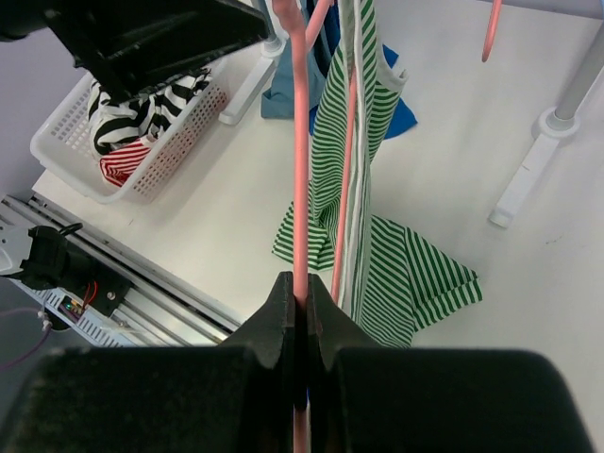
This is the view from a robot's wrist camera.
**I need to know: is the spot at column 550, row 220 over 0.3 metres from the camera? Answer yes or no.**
Yes.

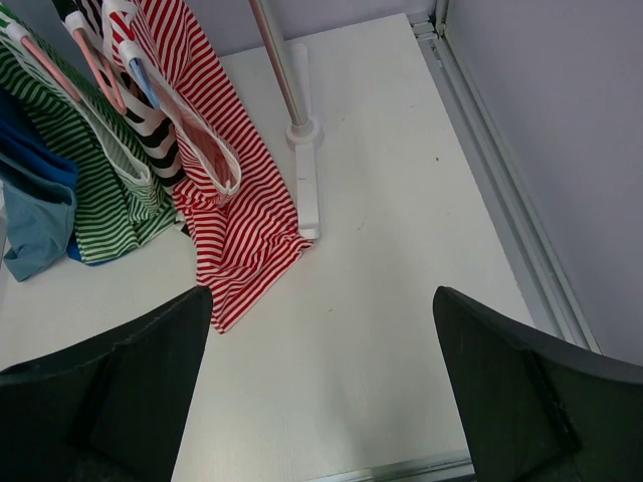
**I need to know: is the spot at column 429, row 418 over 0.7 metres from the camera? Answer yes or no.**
No.

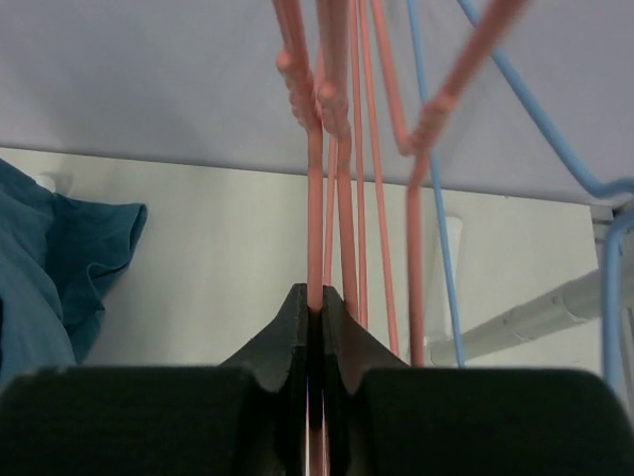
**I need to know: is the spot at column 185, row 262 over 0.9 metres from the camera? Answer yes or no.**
No.

